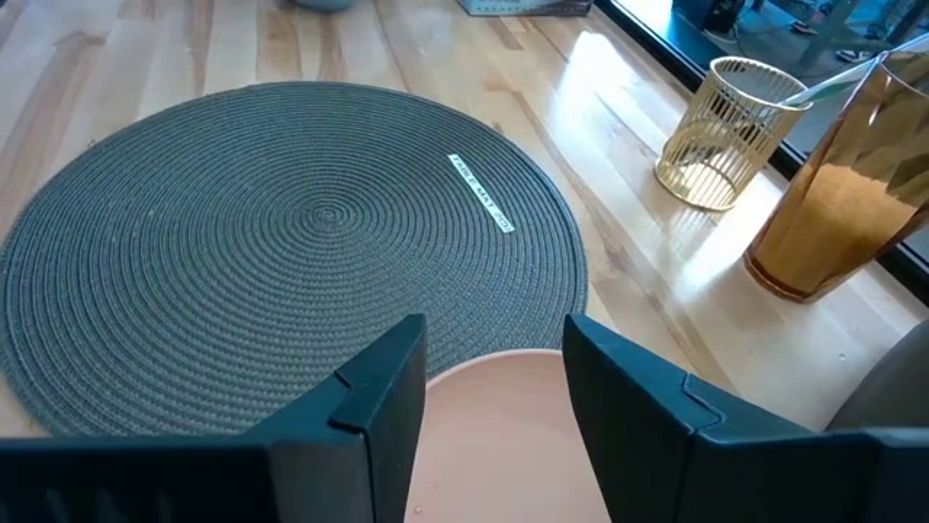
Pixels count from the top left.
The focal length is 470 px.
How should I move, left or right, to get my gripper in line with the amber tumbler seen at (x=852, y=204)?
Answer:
right
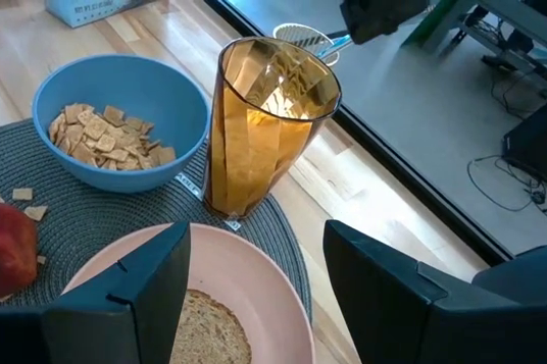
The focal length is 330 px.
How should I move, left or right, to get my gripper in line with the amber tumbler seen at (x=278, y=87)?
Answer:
right
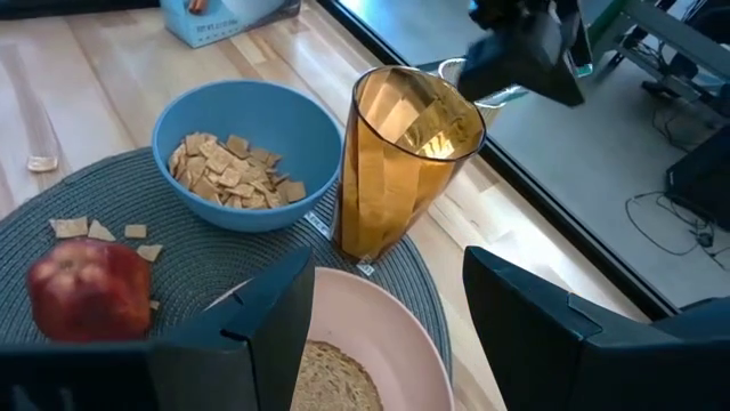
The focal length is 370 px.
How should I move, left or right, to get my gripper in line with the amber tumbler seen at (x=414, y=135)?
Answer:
right
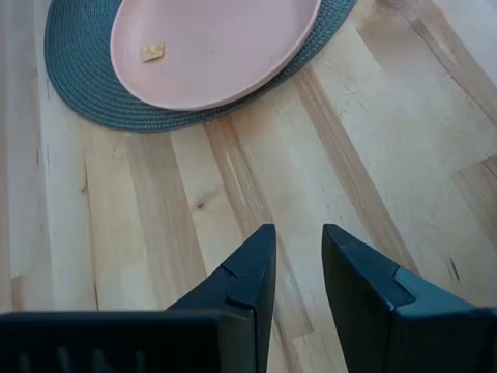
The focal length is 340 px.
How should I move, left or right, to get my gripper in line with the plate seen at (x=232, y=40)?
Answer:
left
